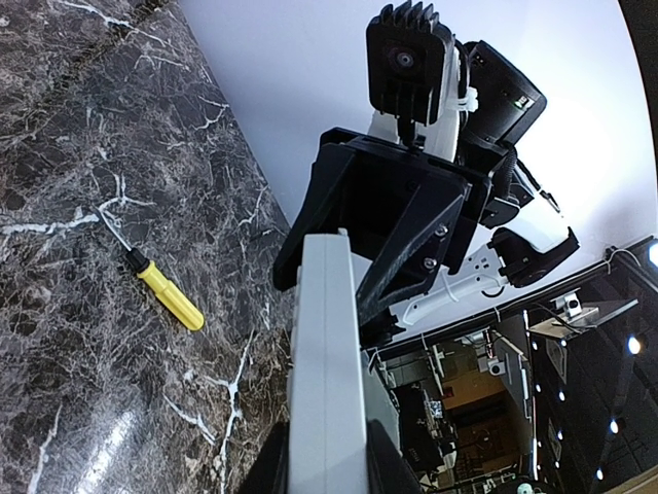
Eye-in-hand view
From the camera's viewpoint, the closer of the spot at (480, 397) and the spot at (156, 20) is the spot at (156, 20).
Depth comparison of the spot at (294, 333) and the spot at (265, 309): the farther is the spot at (265, 309).
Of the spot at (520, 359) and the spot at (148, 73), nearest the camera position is the spot at (148, 73).
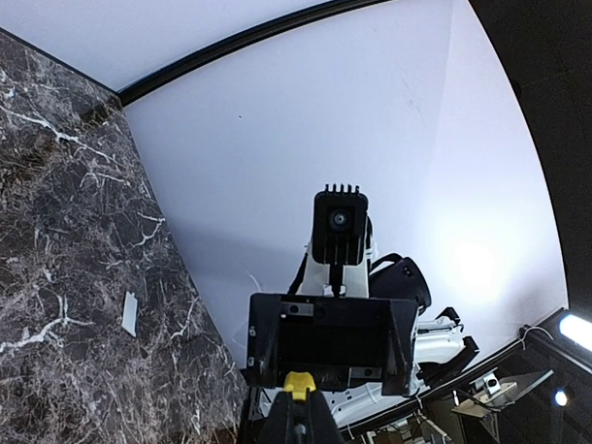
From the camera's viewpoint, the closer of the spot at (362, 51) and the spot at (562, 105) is the spot at (362, 51).
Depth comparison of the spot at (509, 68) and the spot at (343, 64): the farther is the spot at (509, 68).
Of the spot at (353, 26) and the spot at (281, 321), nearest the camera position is the spot at (281, 321).
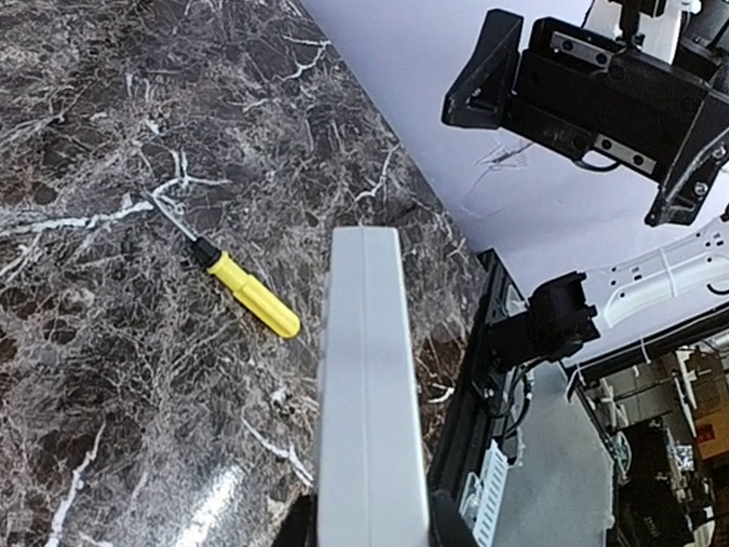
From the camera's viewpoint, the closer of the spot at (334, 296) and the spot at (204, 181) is the spot at (334, 296).
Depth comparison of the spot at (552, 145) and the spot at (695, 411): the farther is the spot at (695, 411).
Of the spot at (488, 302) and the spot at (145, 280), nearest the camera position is the spot at (145, 280).
